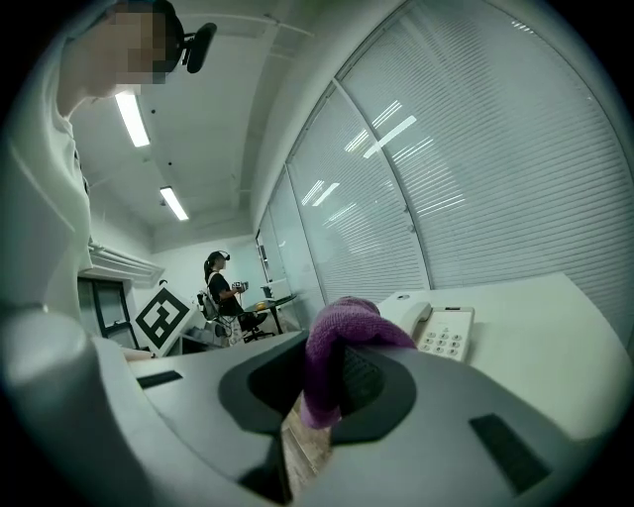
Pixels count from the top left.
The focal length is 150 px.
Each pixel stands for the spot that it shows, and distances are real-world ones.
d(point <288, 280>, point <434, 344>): 2.38 metres.
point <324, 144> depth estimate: 1.09 metres.
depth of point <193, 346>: 0.10 metres.
